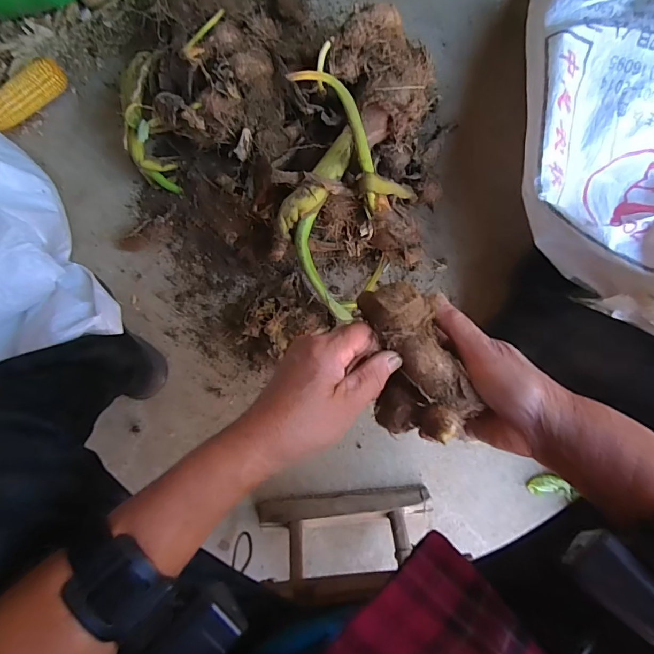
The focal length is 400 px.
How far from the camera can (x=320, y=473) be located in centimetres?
64.9

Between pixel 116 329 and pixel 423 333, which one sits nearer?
pixel 423 333

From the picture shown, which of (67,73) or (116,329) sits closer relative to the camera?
(116,329)

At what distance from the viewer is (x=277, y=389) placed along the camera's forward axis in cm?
25.1

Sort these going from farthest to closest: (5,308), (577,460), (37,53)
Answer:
1. (37,53)
2. (5,308)
3. (577,460)

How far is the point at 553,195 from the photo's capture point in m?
0.506

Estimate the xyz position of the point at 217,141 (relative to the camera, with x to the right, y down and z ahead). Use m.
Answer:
(-0.152, -0.257, 0.550)

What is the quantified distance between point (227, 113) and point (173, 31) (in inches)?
5.22

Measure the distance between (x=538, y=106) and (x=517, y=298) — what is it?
258mm

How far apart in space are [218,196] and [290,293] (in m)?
0.178

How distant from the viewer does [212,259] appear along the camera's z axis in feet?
2.107

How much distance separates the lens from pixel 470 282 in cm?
64.8

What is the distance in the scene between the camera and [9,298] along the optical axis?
481mm

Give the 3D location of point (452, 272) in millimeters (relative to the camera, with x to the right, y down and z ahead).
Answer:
(201, -88, 653)

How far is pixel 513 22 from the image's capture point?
2.049 ft

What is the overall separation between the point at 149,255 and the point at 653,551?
661 millimetres

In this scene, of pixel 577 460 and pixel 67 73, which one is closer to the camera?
pixel 577 460

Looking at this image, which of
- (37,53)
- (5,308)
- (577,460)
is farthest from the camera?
(37,53)

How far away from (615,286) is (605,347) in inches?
4.11

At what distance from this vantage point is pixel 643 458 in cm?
23.7

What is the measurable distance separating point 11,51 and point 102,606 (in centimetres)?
78.0

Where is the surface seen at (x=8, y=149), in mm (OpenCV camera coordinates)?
(-445, -249, 555)

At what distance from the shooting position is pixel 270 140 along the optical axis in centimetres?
54.6
